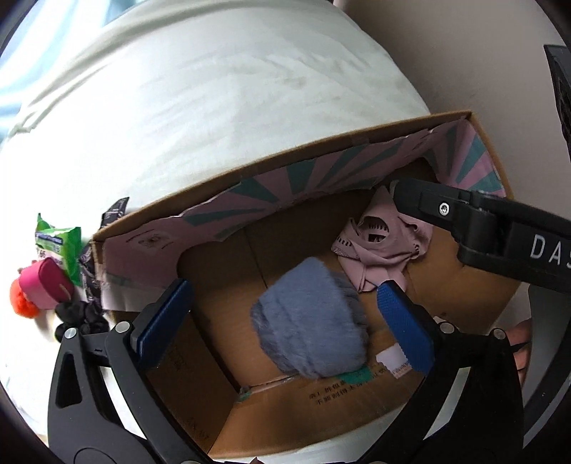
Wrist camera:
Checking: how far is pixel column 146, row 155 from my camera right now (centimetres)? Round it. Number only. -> 20
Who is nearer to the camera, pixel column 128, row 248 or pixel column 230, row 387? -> pixel column 128, row 248
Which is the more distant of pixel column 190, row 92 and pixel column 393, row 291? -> pixel column 190, row 92
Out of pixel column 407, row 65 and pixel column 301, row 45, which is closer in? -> pixel column 301, row 45
